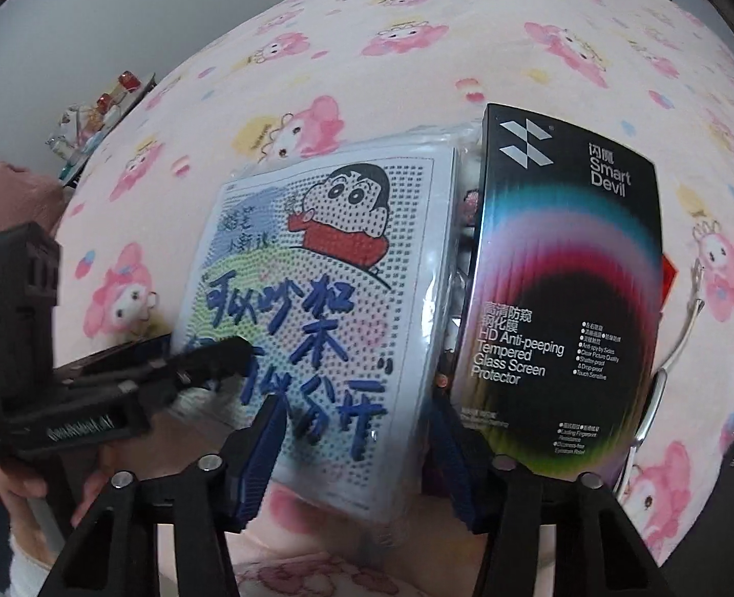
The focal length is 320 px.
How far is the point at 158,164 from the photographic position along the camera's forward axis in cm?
24.2

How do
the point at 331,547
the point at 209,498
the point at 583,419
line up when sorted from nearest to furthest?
the point at 209,498, the point at 583,419, the point at 331,547

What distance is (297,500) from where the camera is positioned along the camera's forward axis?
0.138m

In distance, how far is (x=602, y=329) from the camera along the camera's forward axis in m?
0.104

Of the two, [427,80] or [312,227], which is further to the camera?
[427,80]

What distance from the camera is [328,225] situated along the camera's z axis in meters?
0.147

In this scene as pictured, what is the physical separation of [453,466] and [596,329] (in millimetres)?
81

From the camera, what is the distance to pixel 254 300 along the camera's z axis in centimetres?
15.5

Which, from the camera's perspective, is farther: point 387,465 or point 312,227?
point 312,227

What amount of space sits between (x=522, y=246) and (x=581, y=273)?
0.094 feet

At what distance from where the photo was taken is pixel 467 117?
184 millimetres

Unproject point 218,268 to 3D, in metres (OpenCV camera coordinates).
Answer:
(-0.088, -0.019, 0.174)

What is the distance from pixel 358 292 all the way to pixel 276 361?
50 mm

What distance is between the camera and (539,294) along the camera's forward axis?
113 millimetres

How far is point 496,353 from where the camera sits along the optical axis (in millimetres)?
113

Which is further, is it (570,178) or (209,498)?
(570,178)

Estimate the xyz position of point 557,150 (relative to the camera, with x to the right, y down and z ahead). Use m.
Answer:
(0.089, -0.070, 0.116)

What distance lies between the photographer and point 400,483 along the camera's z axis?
0.107 m

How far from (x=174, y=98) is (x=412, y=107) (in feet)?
1.147

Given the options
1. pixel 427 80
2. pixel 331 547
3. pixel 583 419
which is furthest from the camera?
pixel 427 80

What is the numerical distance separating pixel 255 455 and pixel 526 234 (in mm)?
126

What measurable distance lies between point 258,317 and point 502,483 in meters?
0.129

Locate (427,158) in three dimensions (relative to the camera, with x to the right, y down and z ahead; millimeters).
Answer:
(29, -66, 137)
